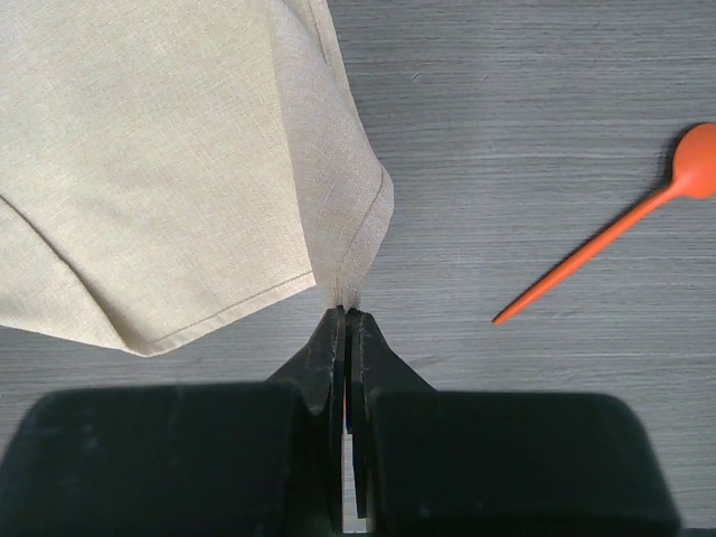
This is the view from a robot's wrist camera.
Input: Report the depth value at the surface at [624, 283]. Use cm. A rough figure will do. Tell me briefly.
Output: The surface at [624, 283] sits 28 centimeters from the camera.
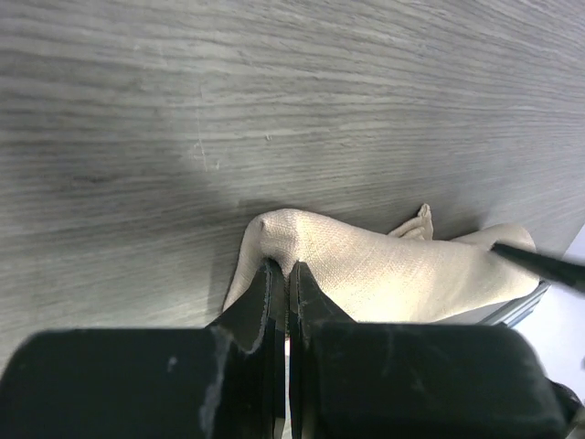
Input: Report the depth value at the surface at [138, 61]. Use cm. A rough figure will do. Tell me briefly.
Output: The surface at [138, 61] sits 9 centimeters from the camera.
